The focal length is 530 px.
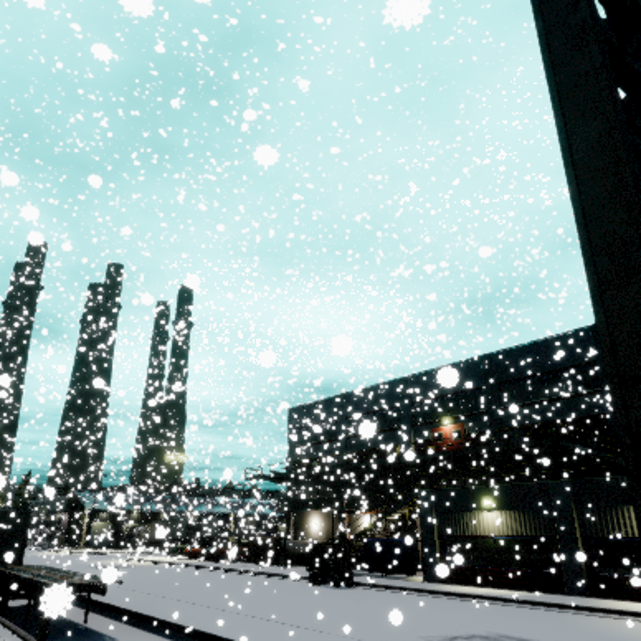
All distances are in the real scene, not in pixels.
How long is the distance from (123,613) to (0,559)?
9926mm

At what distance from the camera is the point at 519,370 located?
37244mm

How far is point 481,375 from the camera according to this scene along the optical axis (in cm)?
3950

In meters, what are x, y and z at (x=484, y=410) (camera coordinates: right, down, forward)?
(11.89, 6.68, 38.54)

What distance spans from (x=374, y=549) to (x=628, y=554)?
48.3 feet

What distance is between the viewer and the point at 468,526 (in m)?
28.5

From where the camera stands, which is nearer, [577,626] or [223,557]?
[577,626]

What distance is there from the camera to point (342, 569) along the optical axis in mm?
28281

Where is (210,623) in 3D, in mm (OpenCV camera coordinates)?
(-3297, 9127, 15557)

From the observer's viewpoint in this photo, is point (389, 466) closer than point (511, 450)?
No

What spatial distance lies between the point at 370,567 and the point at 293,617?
15.2m

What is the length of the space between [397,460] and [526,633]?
2346 cm

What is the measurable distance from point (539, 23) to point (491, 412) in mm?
38713

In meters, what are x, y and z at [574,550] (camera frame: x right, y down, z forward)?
(11.42, 10.49, 23.95)

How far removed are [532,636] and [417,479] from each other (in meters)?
26.4

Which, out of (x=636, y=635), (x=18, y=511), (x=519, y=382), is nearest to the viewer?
(x=636, y=635)

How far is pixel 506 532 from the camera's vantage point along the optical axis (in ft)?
87.9

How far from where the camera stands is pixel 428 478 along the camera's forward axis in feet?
134

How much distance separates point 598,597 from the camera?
903 inches

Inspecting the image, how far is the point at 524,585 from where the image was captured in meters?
25.5

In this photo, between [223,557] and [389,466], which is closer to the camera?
[389,466]

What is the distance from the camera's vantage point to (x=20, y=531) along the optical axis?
82.4 feet

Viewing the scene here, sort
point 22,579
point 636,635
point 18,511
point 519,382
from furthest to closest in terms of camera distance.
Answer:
point 519,382, point 18,511, point 22,579, point 636,635
